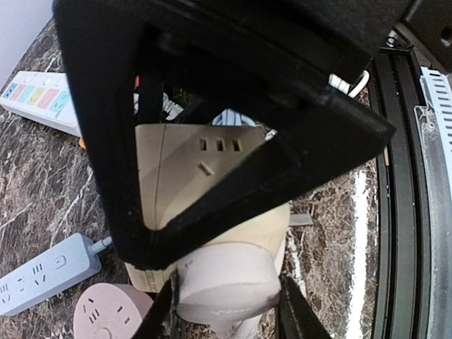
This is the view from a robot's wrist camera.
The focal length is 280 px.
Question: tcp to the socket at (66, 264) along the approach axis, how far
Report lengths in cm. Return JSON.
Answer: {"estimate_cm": 10.7}

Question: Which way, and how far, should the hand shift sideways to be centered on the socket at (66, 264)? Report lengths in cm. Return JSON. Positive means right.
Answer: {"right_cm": -17.0}

